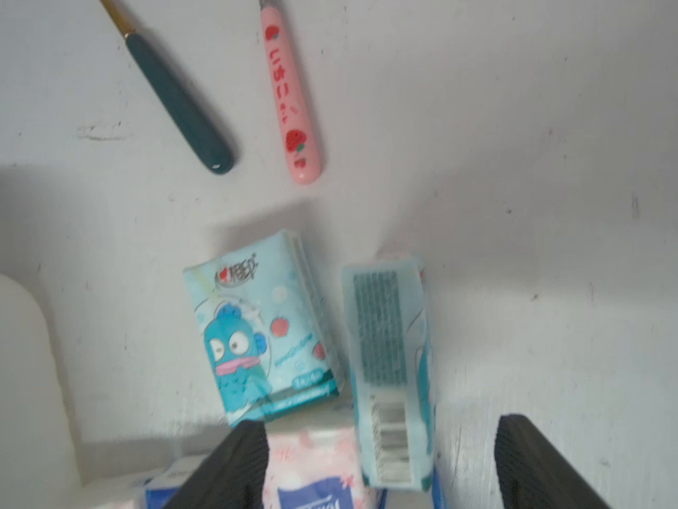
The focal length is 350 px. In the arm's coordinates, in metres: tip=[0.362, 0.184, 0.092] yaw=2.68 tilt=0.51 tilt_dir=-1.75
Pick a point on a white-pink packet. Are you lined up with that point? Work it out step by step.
White-pink packet: at (315, 477)
Where the gripper would land: (381, 345)
Error right in the picture ≈ -0.024 m
Error up in the picture ≈ -0.040 m
Picture right, in the arm's axes = (cos(yaw), sin(yaw)) = (cos(2.68), sin(2.68)) = (-0.895, 0.445)
Picture up, in the arm's axes = (-sin(yaw), cos(yaw)) = (-0.445, -0.895)
Move = error right × picture right + error up × picture up = -0.024 × (-0.895, 0.445) + (-0.040) × (-0.445, -0.895) = (0.039, 0.025) m
Target = tip + move = (0.362, 0.184) + (0.039, 0.025) = (0.401, 0.209) m
Distance to move = √(0.039² + 0.025²) = 0.046 m
Lined up (within 0.02 m)? 0.046 ≥ 0.02, so no
